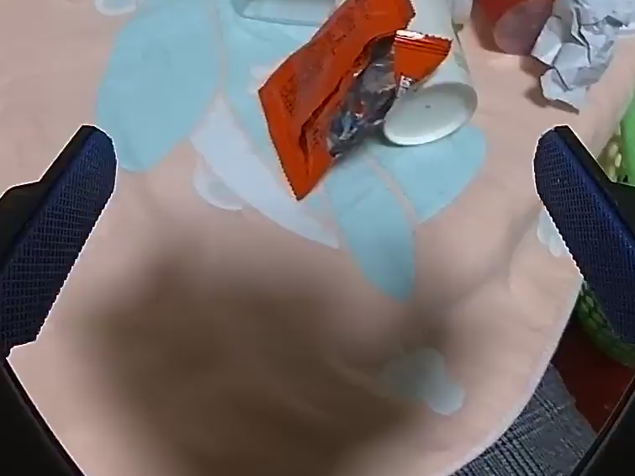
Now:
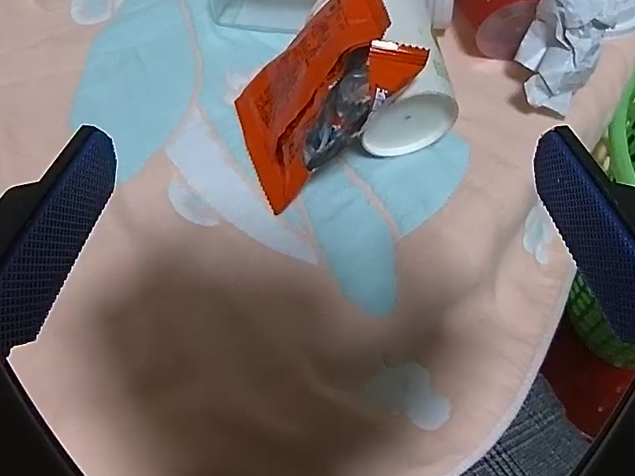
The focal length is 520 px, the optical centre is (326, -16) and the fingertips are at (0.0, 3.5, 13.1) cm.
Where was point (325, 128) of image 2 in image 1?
[348, 116]
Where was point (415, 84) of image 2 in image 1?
[437, 74]
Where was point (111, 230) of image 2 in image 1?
[135, 216]
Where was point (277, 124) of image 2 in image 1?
[301, 112]
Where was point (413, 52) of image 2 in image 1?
[436, 42]
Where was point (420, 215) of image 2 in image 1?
[438, 204]
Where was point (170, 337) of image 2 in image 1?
[185, 326]
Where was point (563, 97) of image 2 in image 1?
[578, 91]
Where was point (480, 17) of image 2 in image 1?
[498, 13]
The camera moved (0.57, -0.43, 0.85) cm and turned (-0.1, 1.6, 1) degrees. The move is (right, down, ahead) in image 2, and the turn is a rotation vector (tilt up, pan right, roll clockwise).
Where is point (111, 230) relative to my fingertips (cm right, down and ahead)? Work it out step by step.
Same point in image 1: (135, 216)
Lens distortion: too large to triangulate
Depth ≈ 22.6 cm
Right of the camera ≈ -10.9 cm
Down from the camera ≈ 12.5 cm
From the fingertips = (right, down, depth) − fingertips = (-10.9, 12.5, 22.6) − (0.0, 3.5, 13.1) = (-10.9, 9.0, 9.5) cm
Would the fingertips close on that exact spot? no
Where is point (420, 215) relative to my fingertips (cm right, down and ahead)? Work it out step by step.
Same point in image 1: (438, 204)
Lens distortion: too large to triangulate
Depth ≈ 23.5 cm
Right of the camera ≈ 4.7 cm
Down from the camera ≈ 11.4 cm
From the fingertips = (right, down, depth) − fingertips = (4.7, 11.4, 23.5) − (0.0, 3.5, 13.1) = (4.7, 7.9, 10.4) cm
Would the fingertips close on that exact spot? no
